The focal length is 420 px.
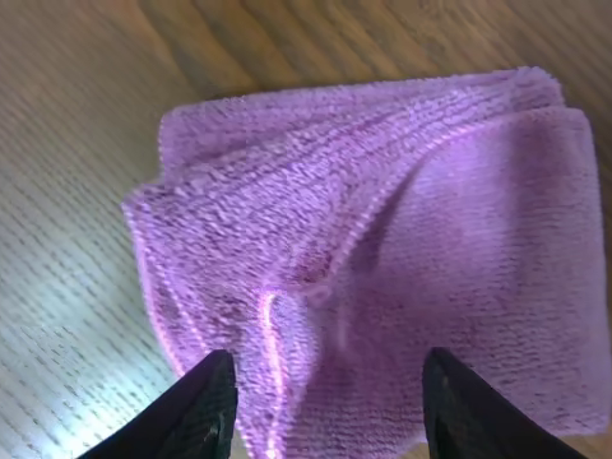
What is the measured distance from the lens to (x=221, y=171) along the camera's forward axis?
130 millimetres

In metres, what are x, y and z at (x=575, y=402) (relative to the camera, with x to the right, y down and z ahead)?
(0.090, 0.057, 0.133)

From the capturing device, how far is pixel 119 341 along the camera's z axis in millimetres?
166

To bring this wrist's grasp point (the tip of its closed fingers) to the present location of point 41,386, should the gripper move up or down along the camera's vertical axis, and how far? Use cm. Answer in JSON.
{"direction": "down", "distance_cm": 2.8}

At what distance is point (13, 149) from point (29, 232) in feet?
0.11

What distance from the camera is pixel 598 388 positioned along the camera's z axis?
13.5 cm

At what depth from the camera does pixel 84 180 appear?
167 mm

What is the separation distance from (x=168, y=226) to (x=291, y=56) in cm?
8.7

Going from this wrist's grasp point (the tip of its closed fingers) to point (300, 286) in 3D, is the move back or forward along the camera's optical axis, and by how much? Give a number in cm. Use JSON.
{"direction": "forward", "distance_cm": 2.7}

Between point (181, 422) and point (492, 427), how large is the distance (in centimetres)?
4.7

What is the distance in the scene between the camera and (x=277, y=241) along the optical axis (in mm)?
124

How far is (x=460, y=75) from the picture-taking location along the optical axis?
0.533 ft

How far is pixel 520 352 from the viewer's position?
0.13m

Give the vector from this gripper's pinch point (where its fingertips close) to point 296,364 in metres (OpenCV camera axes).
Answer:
(-0.007, 0.006, 0.028)

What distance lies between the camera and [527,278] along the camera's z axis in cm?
12.7

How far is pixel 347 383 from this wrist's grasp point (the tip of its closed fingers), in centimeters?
3.1

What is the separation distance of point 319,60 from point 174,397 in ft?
0.46

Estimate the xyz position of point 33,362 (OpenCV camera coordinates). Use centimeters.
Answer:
(-10.7, 5.2, 16.6)

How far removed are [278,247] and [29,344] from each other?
116mm

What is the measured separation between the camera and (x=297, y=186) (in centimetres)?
12.6

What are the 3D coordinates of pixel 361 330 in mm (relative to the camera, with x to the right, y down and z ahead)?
(17, 30, 122)

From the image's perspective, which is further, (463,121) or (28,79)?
(28,79)

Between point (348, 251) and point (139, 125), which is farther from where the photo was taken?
point (139, 125)
